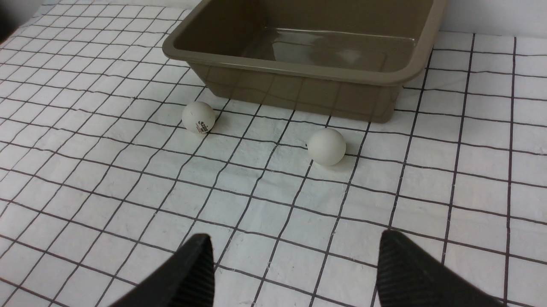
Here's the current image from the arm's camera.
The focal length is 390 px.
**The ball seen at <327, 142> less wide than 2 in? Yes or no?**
Yes.

